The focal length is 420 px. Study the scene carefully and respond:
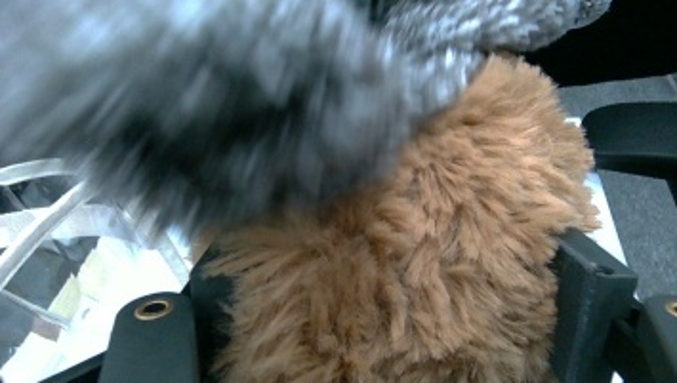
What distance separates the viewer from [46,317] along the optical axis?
1.275 feet

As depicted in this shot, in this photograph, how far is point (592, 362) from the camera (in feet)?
0.235

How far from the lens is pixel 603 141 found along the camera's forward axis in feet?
1.190

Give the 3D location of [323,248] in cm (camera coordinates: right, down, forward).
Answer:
(-0.3, 1.0, 7.4)

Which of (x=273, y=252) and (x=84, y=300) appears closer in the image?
(x=273, y=252)

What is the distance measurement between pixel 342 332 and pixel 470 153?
1.65 inches

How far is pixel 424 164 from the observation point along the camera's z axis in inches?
3.11

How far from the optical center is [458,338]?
0.070m

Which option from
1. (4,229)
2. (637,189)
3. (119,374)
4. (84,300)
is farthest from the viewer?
(637,189)

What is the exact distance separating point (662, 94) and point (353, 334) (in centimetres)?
172.4

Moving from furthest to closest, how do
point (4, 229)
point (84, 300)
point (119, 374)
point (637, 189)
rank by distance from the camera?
point (637, 189)
point (84, 300)
point (4, 229)
point (119, 374)

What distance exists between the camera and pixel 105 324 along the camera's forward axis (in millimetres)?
408

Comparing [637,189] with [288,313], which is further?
[637,189]

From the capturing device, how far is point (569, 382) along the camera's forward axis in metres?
0.072

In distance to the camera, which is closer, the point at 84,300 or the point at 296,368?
the point at 296,368

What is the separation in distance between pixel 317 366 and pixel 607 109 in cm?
42.0

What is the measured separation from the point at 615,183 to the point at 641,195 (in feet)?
0.236

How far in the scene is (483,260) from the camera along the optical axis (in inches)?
2.88

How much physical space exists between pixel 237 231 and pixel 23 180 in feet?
0.853

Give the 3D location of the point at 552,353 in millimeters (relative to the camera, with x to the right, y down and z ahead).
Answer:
(41, 31, 76)

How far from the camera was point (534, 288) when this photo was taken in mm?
74

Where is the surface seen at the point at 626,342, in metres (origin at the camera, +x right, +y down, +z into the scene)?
(0.049, 0.026, 0.067)
